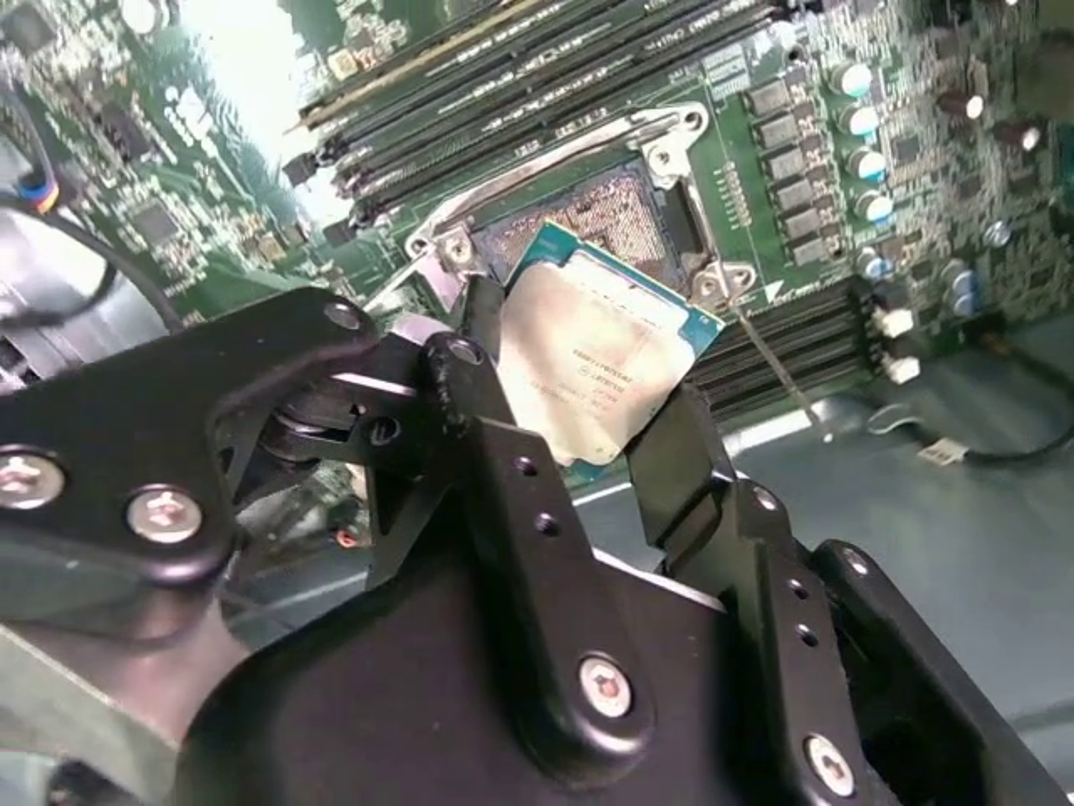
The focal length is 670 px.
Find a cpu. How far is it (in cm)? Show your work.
Location: (591, 375)
Opposite edges: (501, 306), (662, 404)
Span in the image = √((662 - 501)² + (404 - 306)²) = 188 px
Actual span ≈ 4.3 cm
Distance = focal length × actual span / span in the image = 670 × 4.3 / 188 = 15.3 cm
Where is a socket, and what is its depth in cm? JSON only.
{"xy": [588, 209], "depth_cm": 20.9}
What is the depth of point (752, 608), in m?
0.090
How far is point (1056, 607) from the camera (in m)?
0.168
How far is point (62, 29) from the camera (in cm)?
18.4
